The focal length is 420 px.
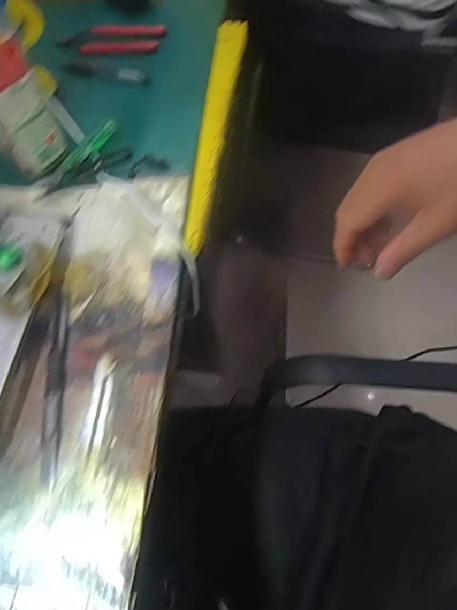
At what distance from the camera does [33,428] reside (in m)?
0.291

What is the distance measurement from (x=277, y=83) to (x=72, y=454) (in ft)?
2.544

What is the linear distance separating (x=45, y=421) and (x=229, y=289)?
849 mm

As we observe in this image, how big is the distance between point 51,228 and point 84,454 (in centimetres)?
19.1

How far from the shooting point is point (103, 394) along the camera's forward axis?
303 mm

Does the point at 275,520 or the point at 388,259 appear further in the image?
the point at 275,520

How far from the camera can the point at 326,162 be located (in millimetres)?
925

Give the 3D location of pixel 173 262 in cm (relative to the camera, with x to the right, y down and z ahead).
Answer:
(-4.5, -3.5, 34.4)

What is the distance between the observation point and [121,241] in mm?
357

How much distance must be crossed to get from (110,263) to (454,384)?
352mm

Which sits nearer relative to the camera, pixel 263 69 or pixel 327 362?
pixel 327 362

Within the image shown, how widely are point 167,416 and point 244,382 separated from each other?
0.659m

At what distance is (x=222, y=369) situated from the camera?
110.6 centimetres

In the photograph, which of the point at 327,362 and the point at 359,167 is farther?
the point at 359,167

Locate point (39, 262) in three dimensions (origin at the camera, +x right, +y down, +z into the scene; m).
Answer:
(-0.146, -0.032, 0.325)

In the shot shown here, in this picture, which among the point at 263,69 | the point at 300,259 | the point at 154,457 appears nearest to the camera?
the point at 154,457

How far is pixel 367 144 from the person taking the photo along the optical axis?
2.900 ft

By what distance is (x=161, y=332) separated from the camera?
0.321 m

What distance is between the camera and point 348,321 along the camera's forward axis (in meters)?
1.055

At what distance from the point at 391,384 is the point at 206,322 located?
70.8 centimetres

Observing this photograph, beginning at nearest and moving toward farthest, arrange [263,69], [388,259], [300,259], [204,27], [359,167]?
[388,259]
[204,27]
[263,69]
[359,167]
[300,259]

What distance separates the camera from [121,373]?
1.011 ft

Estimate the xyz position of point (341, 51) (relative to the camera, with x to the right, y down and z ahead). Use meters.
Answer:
(0.196, -0.440, 0.732)
